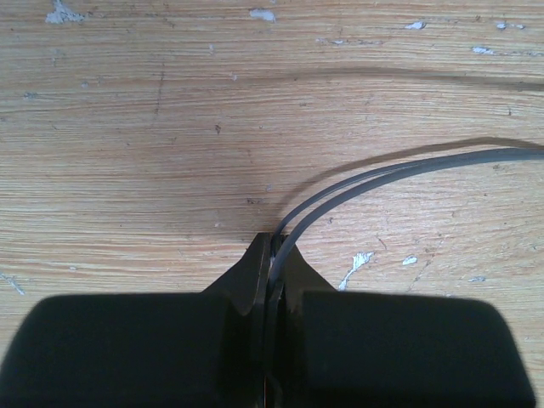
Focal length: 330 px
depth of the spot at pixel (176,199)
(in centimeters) 14.3 cm.
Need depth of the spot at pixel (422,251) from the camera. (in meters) It's roughly 0.158 m from the lens.
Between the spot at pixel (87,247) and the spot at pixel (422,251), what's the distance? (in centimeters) ~15.8 cm
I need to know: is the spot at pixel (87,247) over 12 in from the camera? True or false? false
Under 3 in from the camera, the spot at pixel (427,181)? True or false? false
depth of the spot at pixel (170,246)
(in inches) Depth: 6.1 in.
